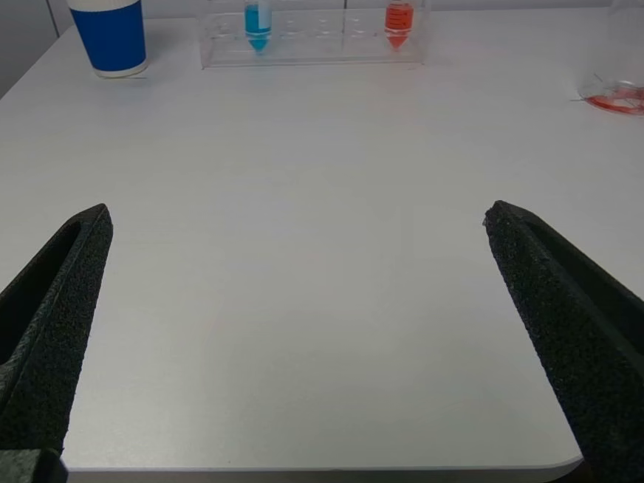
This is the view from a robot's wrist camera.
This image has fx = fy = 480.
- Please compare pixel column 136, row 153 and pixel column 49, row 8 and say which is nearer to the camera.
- pixel column 136, row 153
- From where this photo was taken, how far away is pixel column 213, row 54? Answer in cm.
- 51.3 centimetres
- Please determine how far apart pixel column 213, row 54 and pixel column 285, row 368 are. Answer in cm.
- 39.9 centimetres
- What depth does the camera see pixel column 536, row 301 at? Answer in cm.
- 10.2 centimetres
